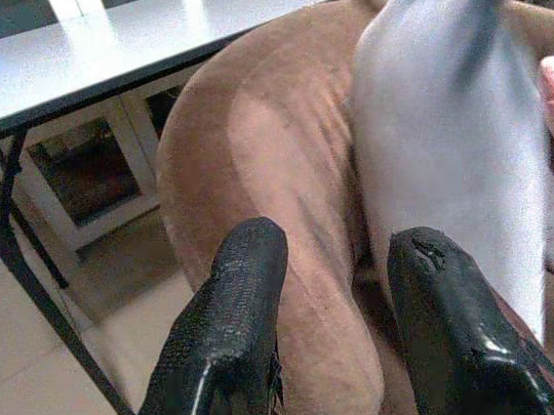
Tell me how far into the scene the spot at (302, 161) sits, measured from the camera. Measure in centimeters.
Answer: 53.1 cm or so.
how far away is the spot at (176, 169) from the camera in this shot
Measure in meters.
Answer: About 0.454 m from the camera.
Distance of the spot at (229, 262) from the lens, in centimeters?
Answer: Looks like 7.6 cm.
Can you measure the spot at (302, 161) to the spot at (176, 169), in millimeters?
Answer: Close to 159 mm.
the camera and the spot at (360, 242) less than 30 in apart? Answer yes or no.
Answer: Yes
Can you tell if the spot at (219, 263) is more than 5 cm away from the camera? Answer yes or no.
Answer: Yes
